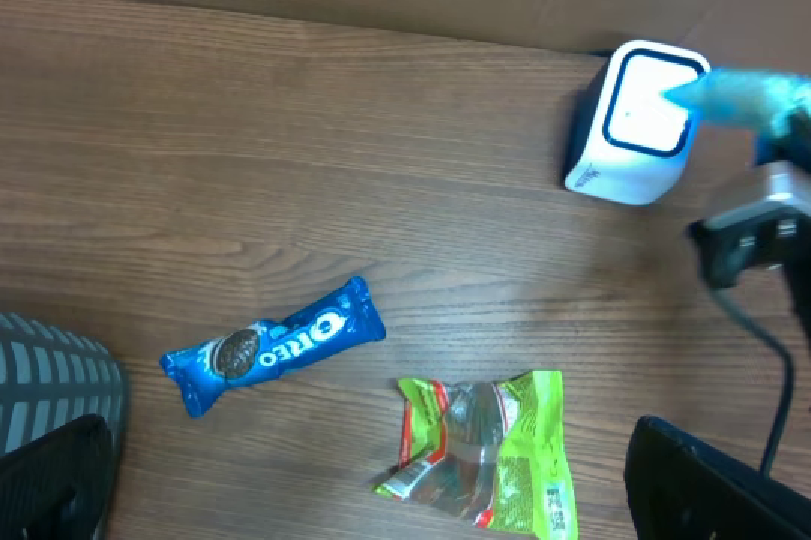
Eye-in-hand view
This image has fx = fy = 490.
### how much left or right till im lined up with the packet at column 485, row 470
In millimetres, please. Answer in a sentence.
With respect to the gripper tips, the lateral displacement of the packet at column 485, row 470 is 98 mm to the right.

### Is moving up or moving down in the wrist cam view what aims the gripper at the packet at column 485, row 470? Answer in a sentence.
As shown by the wrist cam, the gripper reaches the packet at column 485, row 470 in aim by moving down.

### What is the remaining forward travel for the fingers to reach the packet at column 485, row 470? In millimetres, please. Answer in a sentence.
The along-axis distance from the fingertips to the packet at column 485, row 470 works out to 207 mm.

